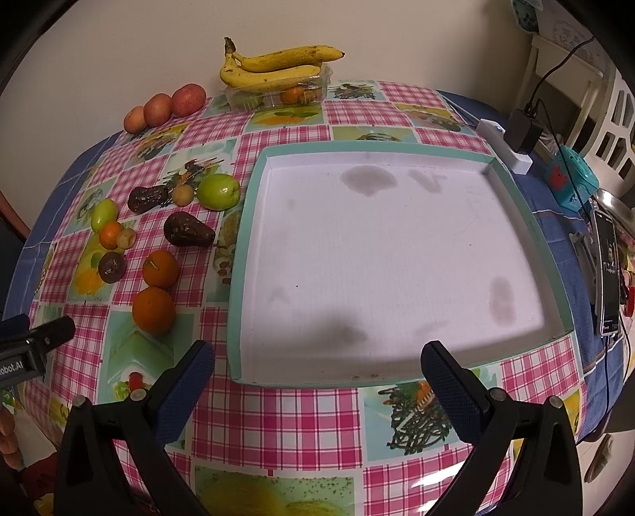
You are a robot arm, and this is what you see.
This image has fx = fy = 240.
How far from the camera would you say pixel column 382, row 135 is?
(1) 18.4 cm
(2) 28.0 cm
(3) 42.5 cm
2

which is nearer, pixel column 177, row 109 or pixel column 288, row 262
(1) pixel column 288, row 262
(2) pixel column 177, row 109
1

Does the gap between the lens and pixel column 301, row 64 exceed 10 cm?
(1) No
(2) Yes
2

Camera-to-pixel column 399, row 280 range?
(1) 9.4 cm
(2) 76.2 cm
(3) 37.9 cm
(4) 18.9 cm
4

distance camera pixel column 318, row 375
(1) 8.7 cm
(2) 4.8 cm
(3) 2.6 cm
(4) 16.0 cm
4

